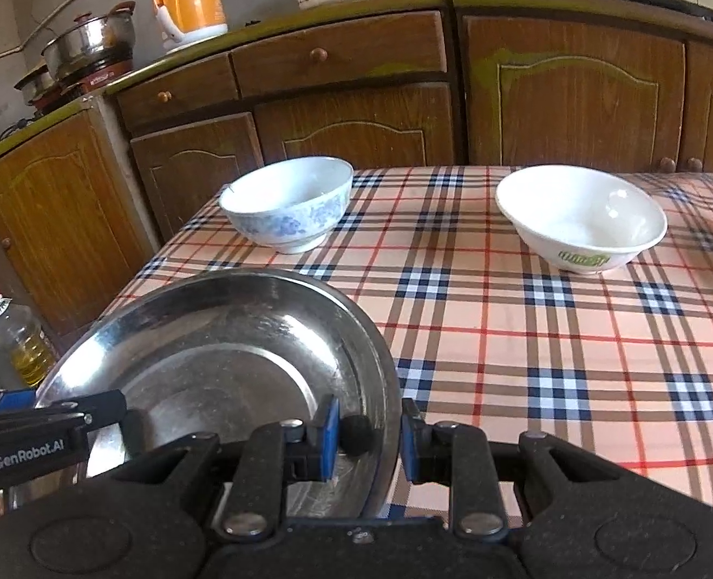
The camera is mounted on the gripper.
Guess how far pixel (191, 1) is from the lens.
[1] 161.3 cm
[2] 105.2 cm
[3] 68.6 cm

[3] 68.6 cm

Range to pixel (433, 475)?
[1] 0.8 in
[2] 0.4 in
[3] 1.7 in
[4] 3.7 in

[4] 3.7 in

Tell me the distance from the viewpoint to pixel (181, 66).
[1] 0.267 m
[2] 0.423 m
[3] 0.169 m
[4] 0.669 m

[4] 0.669 m

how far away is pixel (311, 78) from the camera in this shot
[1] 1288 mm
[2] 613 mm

[2] 613 mm

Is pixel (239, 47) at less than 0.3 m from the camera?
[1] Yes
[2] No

[2] No

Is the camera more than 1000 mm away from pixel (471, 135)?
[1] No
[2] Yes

[1] No

